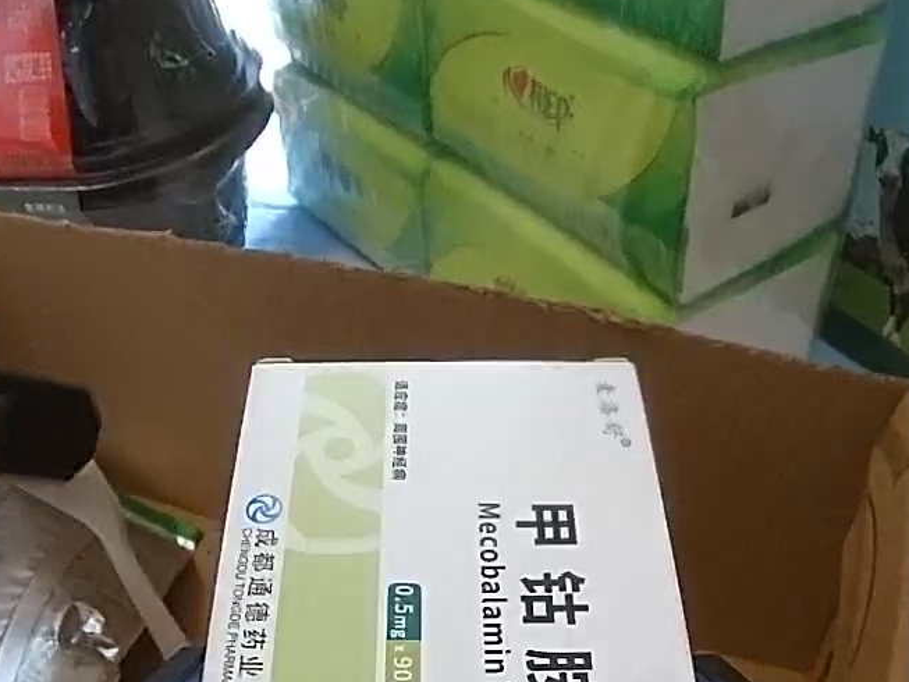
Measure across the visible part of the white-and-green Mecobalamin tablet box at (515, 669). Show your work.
Physical size: about 6.2 cm
Edges: (205, 664), (692, 673)
Size in the image = sqrt((692 - 205)^2 + (673 - 664)^2) = 487 px
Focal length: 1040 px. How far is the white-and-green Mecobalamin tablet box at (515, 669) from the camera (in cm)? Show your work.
Distance = focal length * physical size / size in the image = 1040 * 6.2 / 487 = 13.2 cm
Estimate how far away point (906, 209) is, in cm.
35.9
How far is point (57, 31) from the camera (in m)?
0.361
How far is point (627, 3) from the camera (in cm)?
26.8
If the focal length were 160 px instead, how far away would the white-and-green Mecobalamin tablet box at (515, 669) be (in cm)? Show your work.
Distance = focal length * physical size / size in the image = 160 * 6.2 / 487 = 2.0 cm
